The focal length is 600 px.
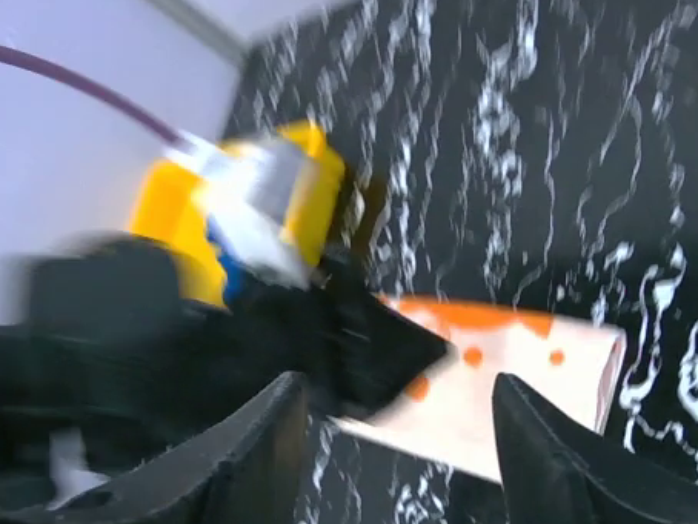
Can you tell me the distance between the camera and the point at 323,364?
32.4 centimetres

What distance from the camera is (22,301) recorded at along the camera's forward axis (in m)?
0.230

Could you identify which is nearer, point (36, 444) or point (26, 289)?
point (26, 289)

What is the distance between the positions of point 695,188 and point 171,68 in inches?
31.19

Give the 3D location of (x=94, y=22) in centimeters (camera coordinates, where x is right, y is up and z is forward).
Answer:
(-34.8, 32.9, 89.1)

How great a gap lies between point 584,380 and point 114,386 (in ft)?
0.981

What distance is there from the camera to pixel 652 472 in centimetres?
8.0

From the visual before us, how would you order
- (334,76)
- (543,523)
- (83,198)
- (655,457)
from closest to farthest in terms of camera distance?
(543,523) → (655,457) → (334,76) → (83,198)

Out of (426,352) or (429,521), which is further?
(429,521)

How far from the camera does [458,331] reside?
0.487 m

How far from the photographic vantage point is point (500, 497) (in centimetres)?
43.5

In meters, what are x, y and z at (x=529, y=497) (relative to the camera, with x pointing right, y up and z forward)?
(0.034, -0.044, 0.106)

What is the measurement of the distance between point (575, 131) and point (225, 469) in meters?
0.503

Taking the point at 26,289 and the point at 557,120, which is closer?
the point at 26,289

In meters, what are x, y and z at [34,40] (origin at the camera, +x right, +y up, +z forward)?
(-0.403, 0.283, 0.837)

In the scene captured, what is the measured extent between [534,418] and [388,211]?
0.542 meters

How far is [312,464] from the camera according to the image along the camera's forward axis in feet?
1.893

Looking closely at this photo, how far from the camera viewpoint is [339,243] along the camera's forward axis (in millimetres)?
677

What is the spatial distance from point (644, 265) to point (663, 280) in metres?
0.019

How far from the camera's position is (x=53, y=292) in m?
0.231

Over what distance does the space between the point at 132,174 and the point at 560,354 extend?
2.335 ft

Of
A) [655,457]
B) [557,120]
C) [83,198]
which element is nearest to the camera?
[655,457]

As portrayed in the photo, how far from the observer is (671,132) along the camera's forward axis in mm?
455
